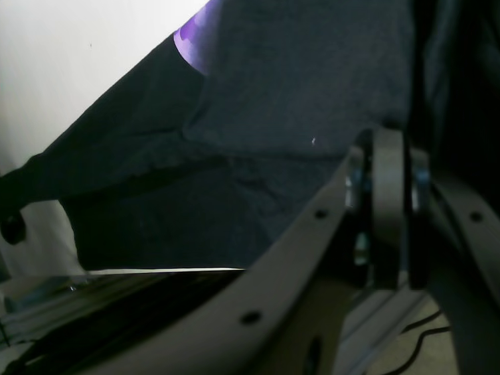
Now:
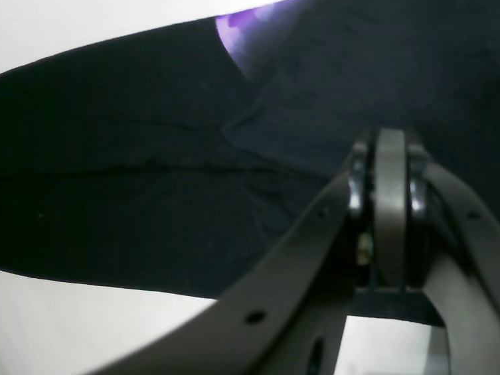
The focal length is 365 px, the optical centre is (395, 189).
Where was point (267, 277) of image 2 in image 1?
on the gripper
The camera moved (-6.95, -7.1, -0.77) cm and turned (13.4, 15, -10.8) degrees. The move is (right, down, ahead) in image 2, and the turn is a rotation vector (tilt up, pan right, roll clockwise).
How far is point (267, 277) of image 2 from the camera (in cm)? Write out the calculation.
Same point in image 1: it moves with the camera, so can't triangulate
Depth ≈ 6.7 cm
